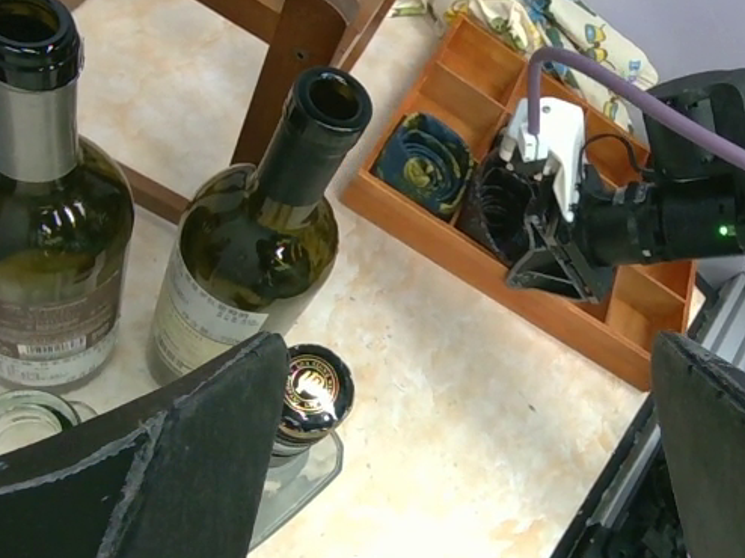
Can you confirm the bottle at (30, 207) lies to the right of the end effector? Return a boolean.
False
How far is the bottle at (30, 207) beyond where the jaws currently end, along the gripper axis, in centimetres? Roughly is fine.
About 9 cm.
